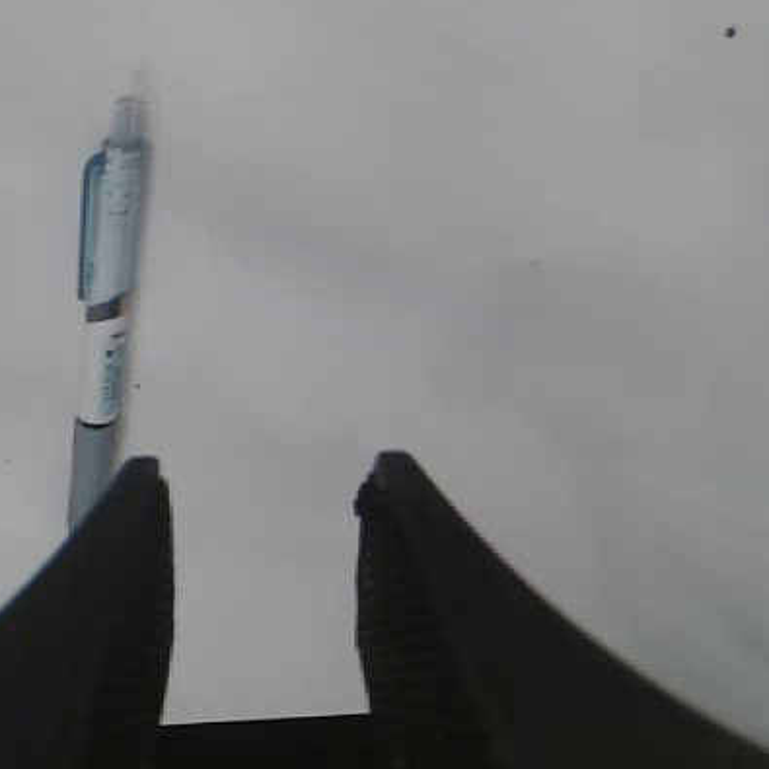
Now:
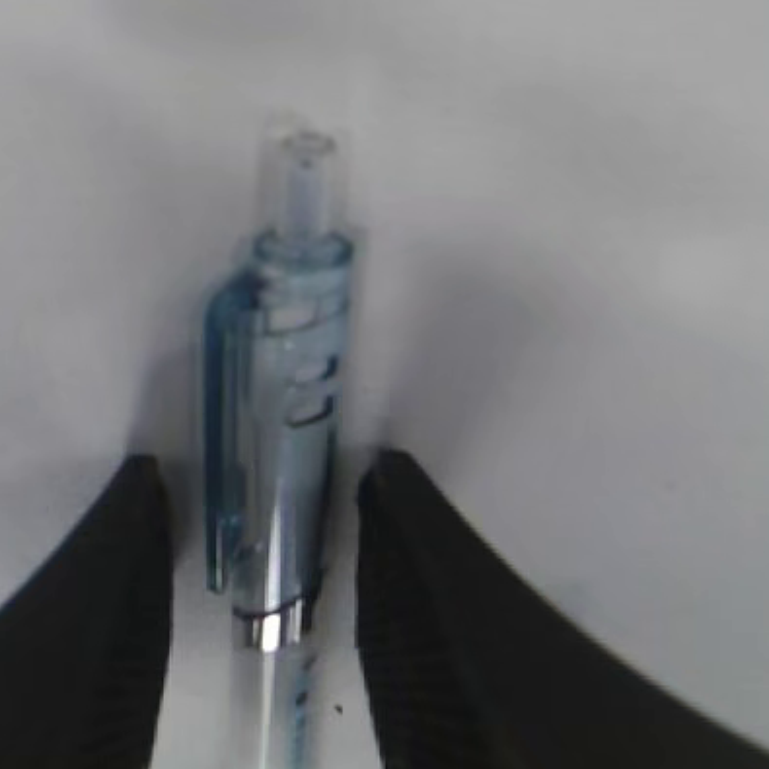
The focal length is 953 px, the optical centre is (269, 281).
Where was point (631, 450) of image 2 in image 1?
[270, 264]
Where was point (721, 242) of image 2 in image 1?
[301, 168]
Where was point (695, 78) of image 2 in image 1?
[285, 96]
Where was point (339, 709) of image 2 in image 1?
[138, 386]
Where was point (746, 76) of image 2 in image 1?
[305, 98]
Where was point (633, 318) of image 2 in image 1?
[267, 198]
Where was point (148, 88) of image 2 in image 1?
[73, 70]
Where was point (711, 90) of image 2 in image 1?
[292, 101]
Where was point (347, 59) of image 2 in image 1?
[149, 69]
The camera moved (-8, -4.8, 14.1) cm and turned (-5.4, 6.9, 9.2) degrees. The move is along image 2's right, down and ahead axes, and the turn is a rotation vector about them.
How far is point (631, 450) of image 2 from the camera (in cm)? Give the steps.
Same point in image 1: (270, 264)
Lens distortion: small
Without the rotation = (270, 264) rotated by (5.4, -6.9, -9.2) degrees = (145, 183)
Shift in x = 145 − 631 = -486 px
Pixels from centre = 145 − 269 = -124 px
Depth = (focal length × move right − pixels from centre × move ahead) / shift = (953 × (-8) − (-124) × 14.1) / (-486) = (-7624 − (-1748.4)) / (-486) = -5875.6 / (-486) = 12.1 cm
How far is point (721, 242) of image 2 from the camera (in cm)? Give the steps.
Same point in image 1: (301, 168)
Lens distortion: small
Without the rotation = (301, 168) rotated by (5.4, -6.9, -9.2) degrees = (160, 81)
Shift in x = 160 − 721 = -561 px
Pixels from centre = 160 − 269 = -109 px
Depth = (focal length × move right − pixels from centre × move ahead) / shift = (953 × (-8) − (-109) × 14.1) / (-561) = (-7624 − (-1536.9)) / (-561) = -6087.1 / (-561) = 10.9 cm
